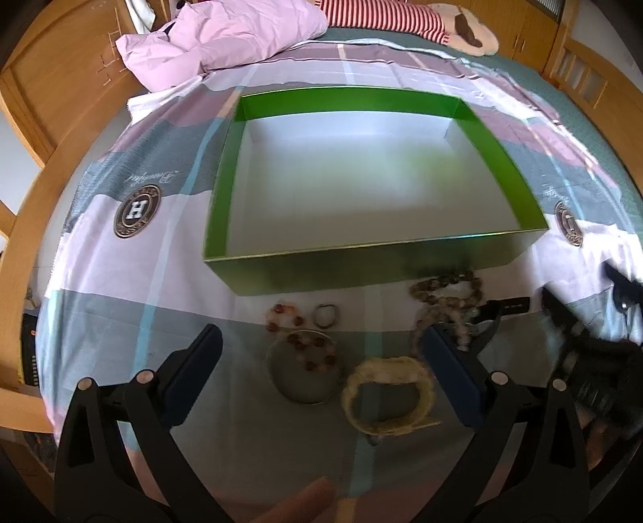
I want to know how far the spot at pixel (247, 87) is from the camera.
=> Around 0.377 m
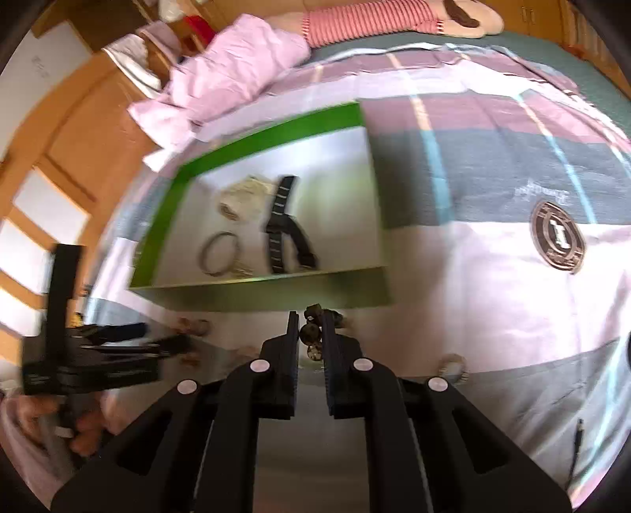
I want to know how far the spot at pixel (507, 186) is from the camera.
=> Around 0.191 m
